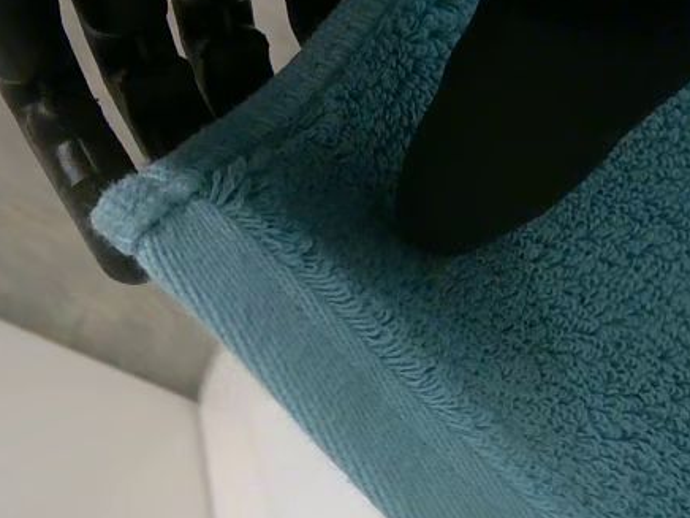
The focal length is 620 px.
The estimated depth of the surface at (46,287) from the camera is 22.6 inches.
From where the picture was taken, the surface at (94,431) is about 18.9 inches away.
Going straight from the surface at (160,366) to the surface at (121,374) covers 1.8 inches.
The segment joining the surface at (46,287) and the surface at (235,395) has a length of 8.4 inches.
The surface at (242,517) is at a depth of 16.4 inches.
